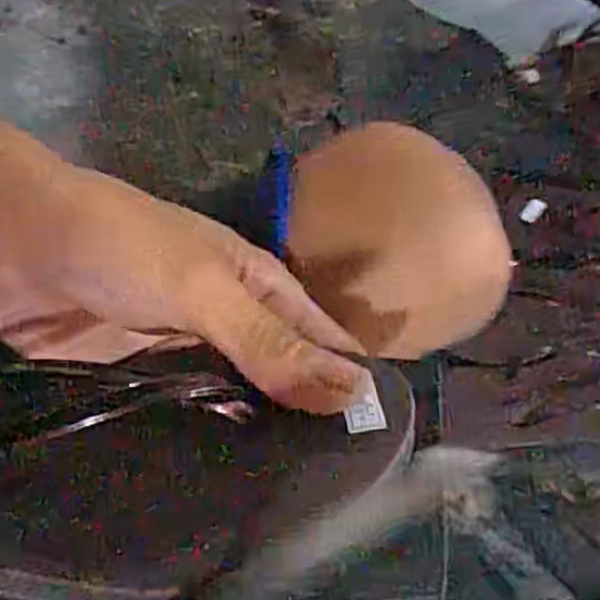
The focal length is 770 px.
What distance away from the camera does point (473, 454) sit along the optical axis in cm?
65.6

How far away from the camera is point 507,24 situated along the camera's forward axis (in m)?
0.890

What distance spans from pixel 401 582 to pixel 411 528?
43mm

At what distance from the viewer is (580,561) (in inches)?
24.74

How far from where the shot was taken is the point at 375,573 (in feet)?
2.008

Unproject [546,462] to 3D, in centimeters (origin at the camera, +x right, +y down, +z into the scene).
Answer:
(20.3, 13.6, 65.4)

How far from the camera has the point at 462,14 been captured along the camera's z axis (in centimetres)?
90.8

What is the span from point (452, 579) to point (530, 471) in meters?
0.113

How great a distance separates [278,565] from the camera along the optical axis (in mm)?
603

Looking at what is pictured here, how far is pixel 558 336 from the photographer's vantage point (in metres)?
0.670

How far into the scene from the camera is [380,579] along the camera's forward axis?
610mm

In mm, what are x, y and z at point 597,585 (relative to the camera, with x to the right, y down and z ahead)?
(232, 226, 619)

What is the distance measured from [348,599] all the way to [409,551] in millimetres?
62

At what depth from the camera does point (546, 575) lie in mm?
626

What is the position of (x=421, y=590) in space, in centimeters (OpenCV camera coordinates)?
(9.4, 22.9, 60.7)
